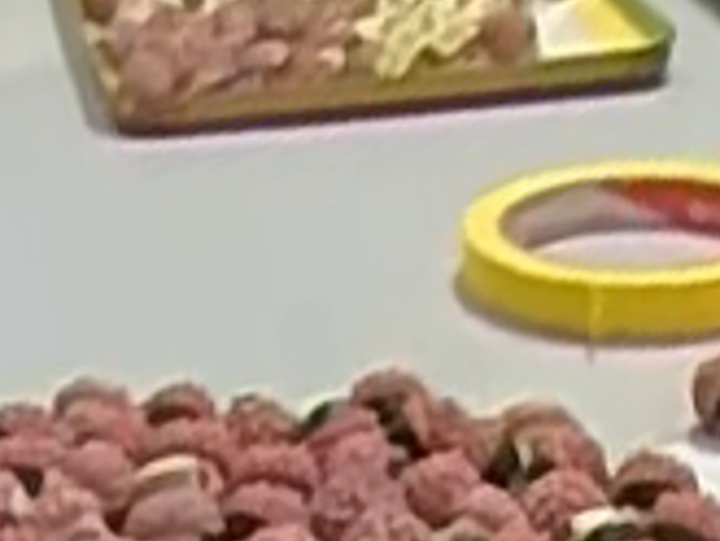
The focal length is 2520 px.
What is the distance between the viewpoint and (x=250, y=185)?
82.4 centimetres

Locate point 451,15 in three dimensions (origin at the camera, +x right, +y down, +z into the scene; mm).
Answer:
(33, -92, 920)

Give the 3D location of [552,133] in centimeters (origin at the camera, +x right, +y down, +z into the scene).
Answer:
(6.3, -4.5, 83.3)

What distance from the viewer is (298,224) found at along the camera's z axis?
839mm

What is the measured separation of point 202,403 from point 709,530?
4.77 inches

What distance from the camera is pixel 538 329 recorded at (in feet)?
2.068

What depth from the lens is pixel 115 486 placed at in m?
0.543

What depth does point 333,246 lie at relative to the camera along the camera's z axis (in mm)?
845

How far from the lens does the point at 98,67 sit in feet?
2.829

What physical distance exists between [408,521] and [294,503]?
0.026 meters

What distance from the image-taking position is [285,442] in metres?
0.553

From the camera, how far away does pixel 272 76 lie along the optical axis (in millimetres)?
825

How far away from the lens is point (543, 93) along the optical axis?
832mm

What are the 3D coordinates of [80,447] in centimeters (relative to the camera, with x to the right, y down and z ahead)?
(-6.2, 3.9, 55.6)
